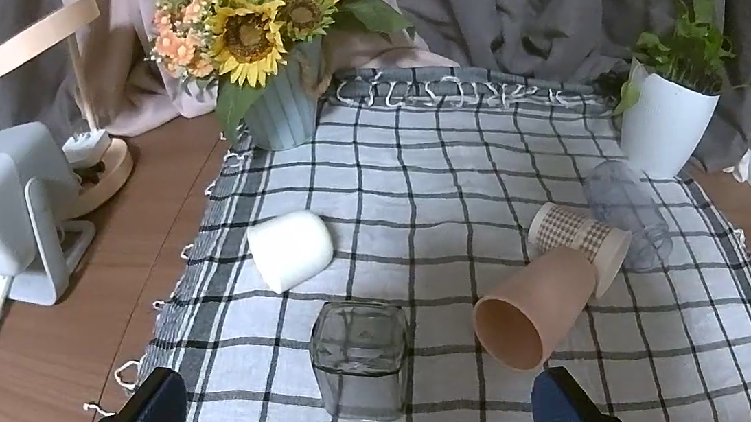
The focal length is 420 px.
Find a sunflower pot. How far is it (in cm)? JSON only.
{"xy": [281, 121], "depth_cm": 54.6}
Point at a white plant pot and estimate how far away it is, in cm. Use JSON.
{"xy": [663, 130], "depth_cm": 44.9}
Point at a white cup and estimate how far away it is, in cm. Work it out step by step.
Pixel: (293, 245)
Edge pixels: (255, 265), (328, 229)
Apparent size = sqrt((328 - 255)^2 + (265 - 229)^2) = 81 px
Real size ≈ 7.6 cm
Distance from the camera = focal length * real size / apparent size = 420 * 7.6 / 81 = 39.4 cm
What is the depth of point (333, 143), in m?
0.59
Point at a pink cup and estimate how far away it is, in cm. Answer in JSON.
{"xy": [529, 313], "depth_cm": 29.3}
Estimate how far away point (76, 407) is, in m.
0.33
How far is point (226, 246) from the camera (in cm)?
45.9
